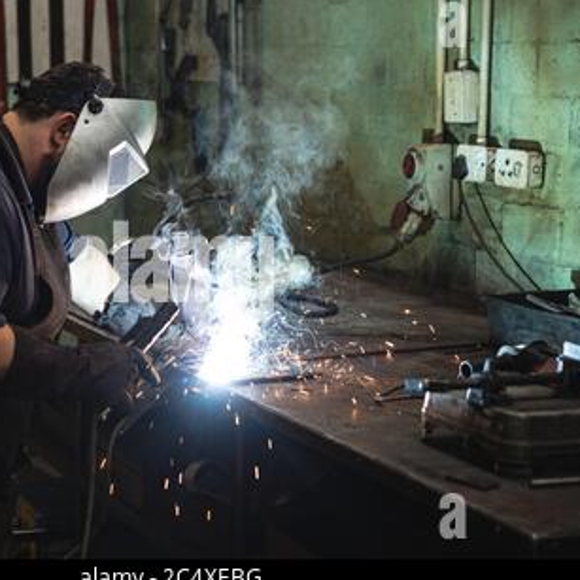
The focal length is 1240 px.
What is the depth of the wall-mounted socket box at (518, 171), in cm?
393.8
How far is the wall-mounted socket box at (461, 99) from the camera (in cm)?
415.2
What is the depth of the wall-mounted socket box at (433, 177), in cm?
432.4
